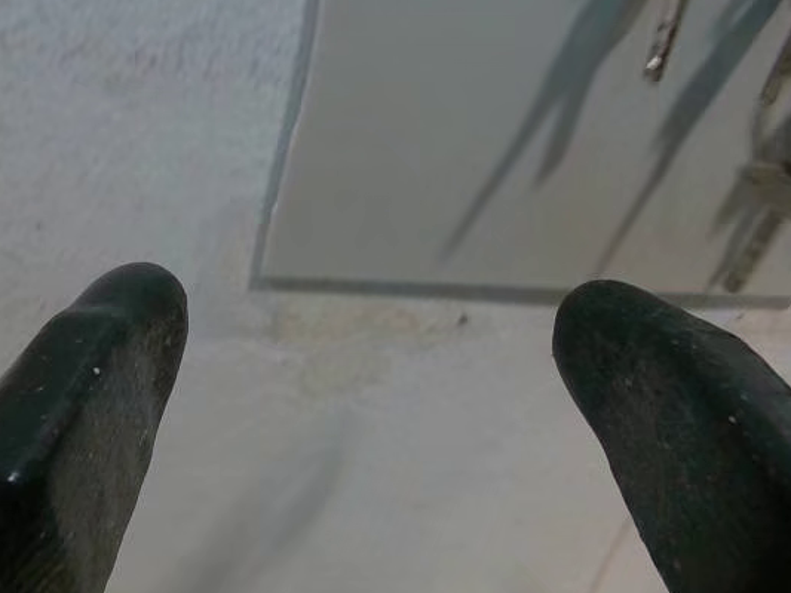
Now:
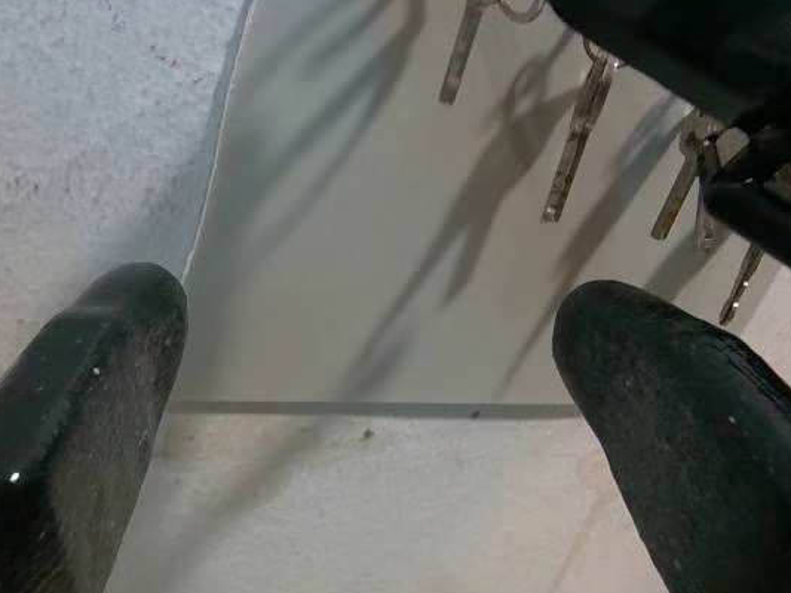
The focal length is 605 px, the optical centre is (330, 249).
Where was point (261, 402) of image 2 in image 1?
[363, 282]
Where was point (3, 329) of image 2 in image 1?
[128, 203]
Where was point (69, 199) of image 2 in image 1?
[183, 71]
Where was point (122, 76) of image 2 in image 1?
out of view
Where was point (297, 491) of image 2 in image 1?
[397, 376]
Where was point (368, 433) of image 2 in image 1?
[464, 319]
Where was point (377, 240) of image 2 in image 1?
[473, 112]
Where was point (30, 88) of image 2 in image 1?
out of view
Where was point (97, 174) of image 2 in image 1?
[207, 45]
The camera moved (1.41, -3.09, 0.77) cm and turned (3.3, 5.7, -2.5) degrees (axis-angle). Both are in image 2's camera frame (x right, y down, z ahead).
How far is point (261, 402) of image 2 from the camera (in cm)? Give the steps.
Same point in image 1: (363, 282)
Lens distortion: small
Without the rotation = (363, 282) rotated by (-3.3, -5.7, 2.5) degrees = (301, 317)
Disparity in y = 317 - 402 = -85 px
Pixels from centre = 317 - 249 = 68 px
Depth = (focal length * move down - pixels from centre * move ahead) / disparity = (605 * (-3.09) - 68 * 0.77) / (-85) = (-1869.45 - 52.36) / (-85) = -1921.81 / (-85) = 22.6 cm
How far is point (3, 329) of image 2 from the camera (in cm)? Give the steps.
Same point in image 1: (128, 203)
Lens distortion: small
Without the rotation = (128, 203) rotated by (-3.3, -5.7, 2.5) degrees = (61, 226)
Disparity in y = 226 - 329 = -103 px
Pixels from centre = 226 - 249 = -23 px
Depth = (focal length * move down - pixels from centre * move ahead) / disparity = (605 * (-3.09) - (-23) * 0.77) / (-103) = (-1869.45 - (-17.71)) / (-103) = -1851.74 / (-103) = 18.0 cm
